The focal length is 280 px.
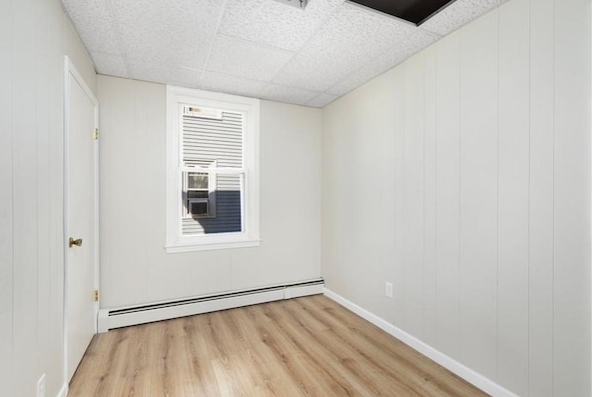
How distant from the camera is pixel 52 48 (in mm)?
1586

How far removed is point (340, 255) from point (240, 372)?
1.76 metres

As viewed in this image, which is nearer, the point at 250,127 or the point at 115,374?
the point at 115,374

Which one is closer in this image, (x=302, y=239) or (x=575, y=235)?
(x=575, y=235)

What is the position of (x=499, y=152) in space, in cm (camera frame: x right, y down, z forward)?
(131, -29, 182)

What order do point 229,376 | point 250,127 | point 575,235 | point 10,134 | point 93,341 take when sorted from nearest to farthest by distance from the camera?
point 10,134 → point 575,235 → point 229,376 → point 93,341 → point 250,127

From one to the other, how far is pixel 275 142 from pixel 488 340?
9.27ft

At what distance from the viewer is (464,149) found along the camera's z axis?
79.8 inches

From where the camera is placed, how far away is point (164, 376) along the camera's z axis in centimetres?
195

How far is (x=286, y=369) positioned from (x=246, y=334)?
660mm

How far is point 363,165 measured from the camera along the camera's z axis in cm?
300

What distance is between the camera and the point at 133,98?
281 centimetres

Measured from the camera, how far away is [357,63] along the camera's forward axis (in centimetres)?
255

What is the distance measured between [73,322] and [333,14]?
278 centimetres

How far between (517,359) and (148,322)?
10.1ft

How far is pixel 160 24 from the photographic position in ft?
6.47

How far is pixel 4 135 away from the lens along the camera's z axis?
1113 millimetres

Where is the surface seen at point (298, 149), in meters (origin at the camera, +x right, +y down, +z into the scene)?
(0.04, -0.64, 3.69)

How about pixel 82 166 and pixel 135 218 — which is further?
pixel 135 218

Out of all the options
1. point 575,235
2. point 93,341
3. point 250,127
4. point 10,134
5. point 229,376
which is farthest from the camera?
point 250,127

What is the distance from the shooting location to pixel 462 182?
2.04 metres

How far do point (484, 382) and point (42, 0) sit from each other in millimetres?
3452

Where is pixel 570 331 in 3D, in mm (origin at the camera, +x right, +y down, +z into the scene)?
(1448, 703, 1474)
